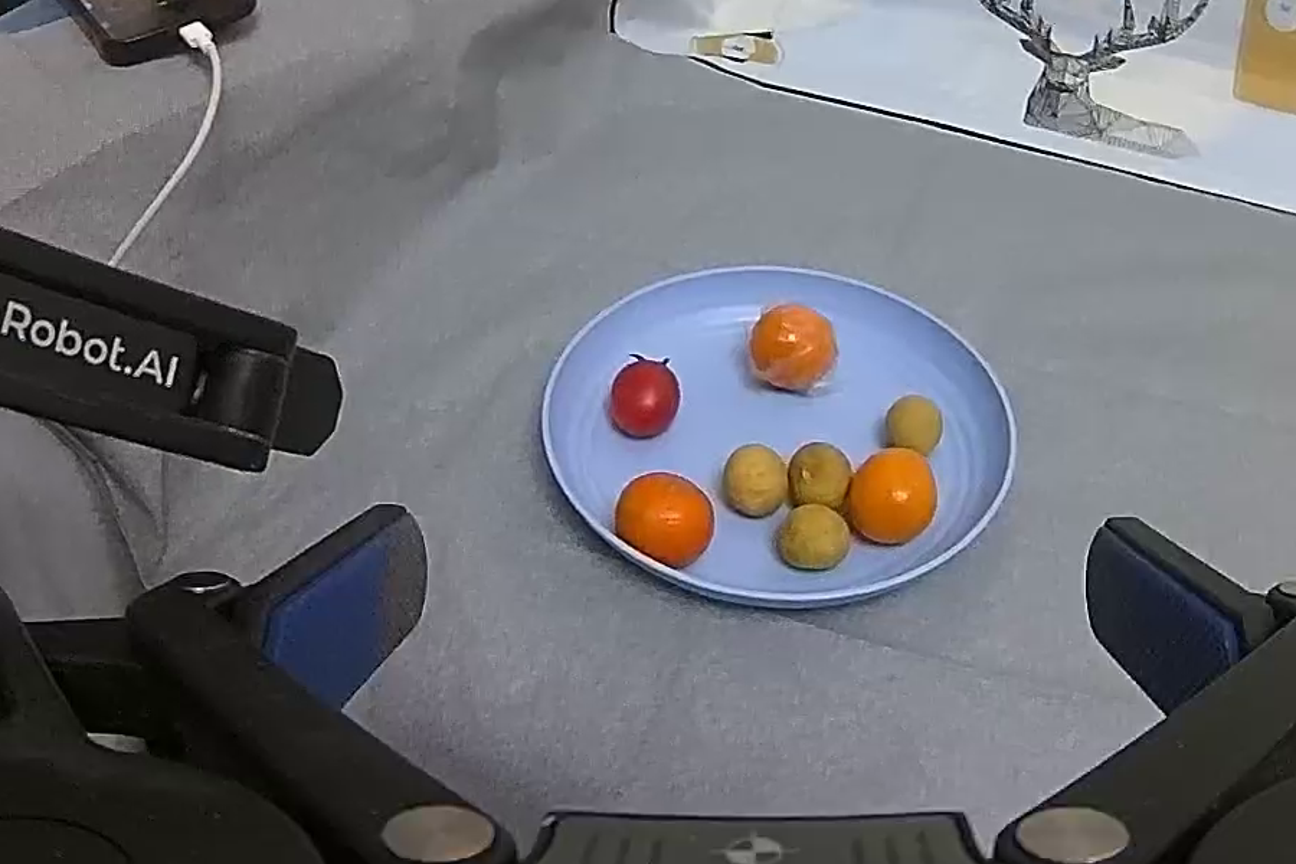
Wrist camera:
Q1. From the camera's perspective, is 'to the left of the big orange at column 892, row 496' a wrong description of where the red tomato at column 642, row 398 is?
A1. no

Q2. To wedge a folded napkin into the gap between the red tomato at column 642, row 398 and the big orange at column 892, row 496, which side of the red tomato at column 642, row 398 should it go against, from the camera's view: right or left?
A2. right

